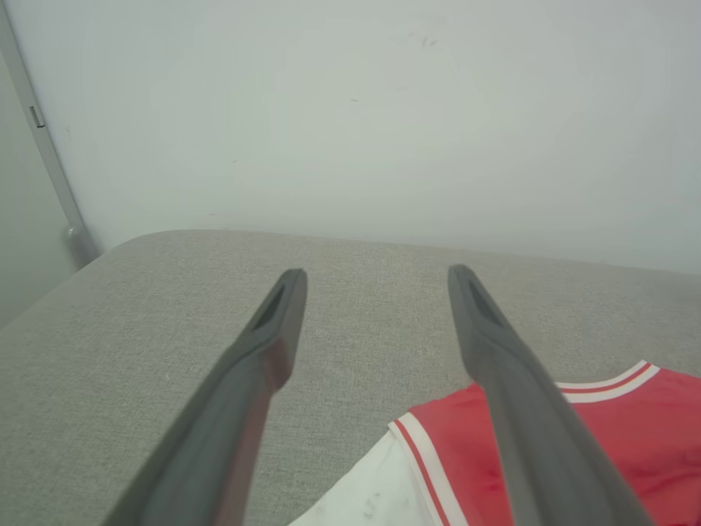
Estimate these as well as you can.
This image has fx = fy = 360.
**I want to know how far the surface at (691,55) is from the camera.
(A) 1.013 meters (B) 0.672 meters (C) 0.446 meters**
C

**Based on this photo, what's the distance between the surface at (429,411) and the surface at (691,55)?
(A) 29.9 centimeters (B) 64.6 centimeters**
B

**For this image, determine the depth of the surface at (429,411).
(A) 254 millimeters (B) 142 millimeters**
A

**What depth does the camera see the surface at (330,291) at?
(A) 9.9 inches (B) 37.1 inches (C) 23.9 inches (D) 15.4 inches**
D

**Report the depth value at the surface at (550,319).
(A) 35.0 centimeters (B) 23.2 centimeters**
A

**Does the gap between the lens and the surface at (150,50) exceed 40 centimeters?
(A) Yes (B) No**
A

